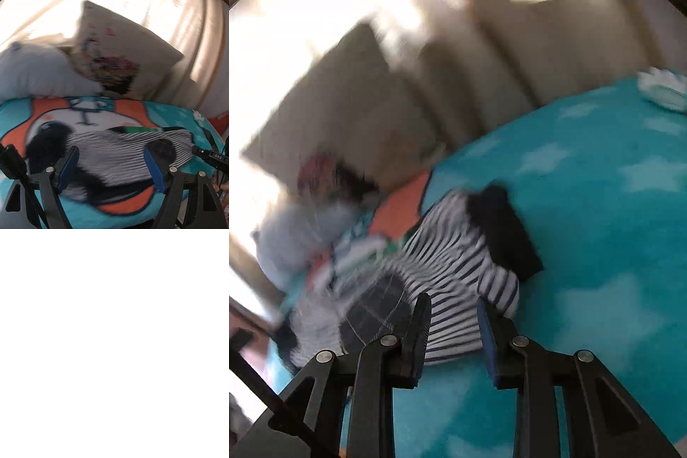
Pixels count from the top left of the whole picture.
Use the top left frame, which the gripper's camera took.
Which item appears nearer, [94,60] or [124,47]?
[124,47]

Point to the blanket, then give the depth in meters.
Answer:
(168, 112), 0.460 meters

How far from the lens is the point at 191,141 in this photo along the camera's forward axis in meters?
0.303

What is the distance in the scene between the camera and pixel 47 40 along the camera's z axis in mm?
275

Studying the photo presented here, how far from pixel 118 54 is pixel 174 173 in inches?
11.87

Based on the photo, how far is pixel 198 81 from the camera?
50.7 cm

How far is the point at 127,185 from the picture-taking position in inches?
6.91

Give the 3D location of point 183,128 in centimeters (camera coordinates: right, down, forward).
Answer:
(25.1, 4.8, 33.4)

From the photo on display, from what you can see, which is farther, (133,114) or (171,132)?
(133,114)

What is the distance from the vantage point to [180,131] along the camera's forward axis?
1.043ft

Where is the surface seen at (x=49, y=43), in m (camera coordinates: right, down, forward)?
(-0.232, -0.258, 0.272)

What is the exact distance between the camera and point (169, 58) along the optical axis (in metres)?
0.296

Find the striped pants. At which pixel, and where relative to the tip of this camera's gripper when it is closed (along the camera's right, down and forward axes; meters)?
[121,151], offset (0.019, 0.043, 0.099)

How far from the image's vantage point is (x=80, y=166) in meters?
0.180

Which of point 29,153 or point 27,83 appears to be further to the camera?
point 27,83

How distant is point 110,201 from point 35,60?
38.1 centimetres

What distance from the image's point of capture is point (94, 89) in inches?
14.60

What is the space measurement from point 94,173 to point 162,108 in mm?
419

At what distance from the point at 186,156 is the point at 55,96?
46.2cm
